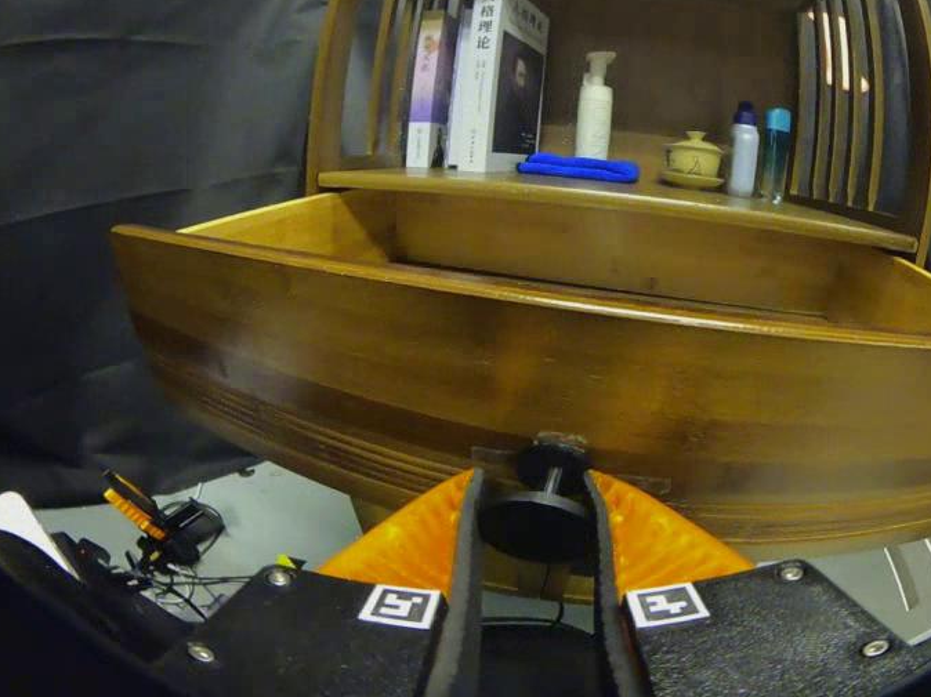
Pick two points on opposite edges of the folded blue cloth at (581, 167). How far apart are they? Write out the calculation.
Real span: about 12.9 cm
Opposite edges: (523, 162), (638, 173)
Apparent span = sqrt((638 - 523)^2 + (173 - 162)^2) = 116 px
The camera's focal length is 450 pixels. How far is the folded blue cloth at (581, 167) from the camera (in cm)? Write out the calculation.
Depth = focal length * real span / apparent span = 450 * 12.9 / 116 = 50.0 cm
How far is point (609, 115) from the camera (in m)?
0.513
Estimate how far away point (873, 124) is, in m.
0.324
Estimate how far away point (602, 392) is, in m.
0.128
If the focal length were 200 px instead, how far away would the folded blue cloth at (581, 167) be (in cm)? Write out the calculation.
Depth = focal length * real span / apparent span = 200 * 12.9 / 116 = 22.2 cm
